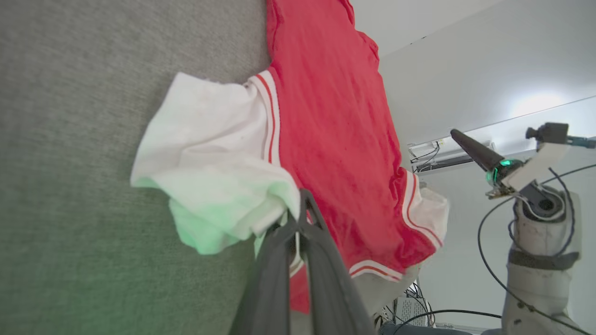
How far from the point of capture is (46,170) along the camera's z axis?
82 millimetres

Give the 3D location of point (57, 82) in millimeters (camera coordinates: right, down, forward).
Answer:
(-93, -31, 85)

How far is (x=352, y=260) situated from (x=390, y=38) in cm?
67.5

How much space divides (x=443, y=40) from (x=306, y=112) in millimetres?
775

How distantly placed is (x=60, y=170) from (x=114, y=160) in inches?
0.71

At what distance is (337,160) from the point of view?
0.698ft

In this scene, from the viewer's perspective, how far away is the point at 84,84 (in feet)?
0.30

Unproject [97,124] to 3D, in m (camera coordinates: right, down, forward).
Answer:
(-0.083, -0.016, 0.094)

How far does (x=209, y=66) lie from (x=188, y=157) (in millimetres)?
61

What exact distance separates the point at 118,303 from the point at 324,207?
0.444 ft

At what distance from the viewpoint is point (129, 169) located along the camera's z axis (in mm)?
102

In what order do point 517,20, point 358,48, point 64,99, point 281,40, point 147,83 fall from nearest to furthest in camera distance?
point 64,99 → point 147,83 → point 281,40 → point 358,48 → point 517,20

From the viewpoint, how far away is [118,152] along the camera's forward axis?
9.9cm

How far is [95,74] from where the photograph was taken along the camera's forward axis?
9.4 centimetres

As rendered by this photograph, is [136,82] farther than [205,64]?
No

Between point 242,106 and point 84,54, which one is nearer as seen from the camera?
point 84,54

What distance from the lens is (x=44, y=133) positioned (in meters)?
0.08

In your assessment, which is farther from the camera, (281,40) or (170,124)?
(281,40)

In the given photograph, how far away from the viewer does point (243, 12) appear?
167 millimetres

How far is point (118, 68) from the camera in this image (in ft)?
0.33

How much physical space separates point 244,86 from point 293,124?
0.146ft

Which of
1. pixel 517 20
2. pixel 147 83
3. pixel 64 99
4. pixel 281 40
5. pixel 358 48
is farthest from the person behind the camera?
pixel 517 20

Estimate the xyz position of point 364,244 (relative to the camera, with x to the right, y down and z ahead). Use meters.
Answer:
(0.069, 0.084, 0.234)
